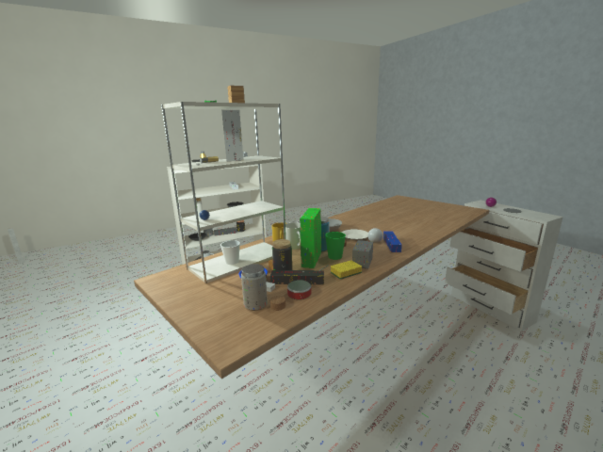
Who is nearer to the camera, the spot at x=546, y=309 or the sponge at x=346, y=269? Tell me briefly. The sponge at x=346, y=269, I think.
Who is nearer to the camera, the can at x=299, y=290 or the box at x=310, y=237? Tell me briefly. The can, I think.
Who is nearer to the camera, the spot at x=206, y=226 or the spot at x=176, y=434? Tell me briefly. The spot at x=206, y=226, I think.
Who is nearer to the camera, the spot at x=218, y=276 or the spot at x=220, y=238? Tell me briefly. The spot at x=218, y=276, I think.
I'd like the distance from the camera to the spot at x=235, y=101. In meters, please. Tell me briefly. 1.21 m from the camera.
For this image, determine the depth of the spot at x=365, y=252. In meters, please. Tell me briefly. About 1.27 m.
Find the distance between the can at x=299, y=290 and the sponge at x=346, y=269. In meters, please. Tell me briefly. Around 0.24 m.
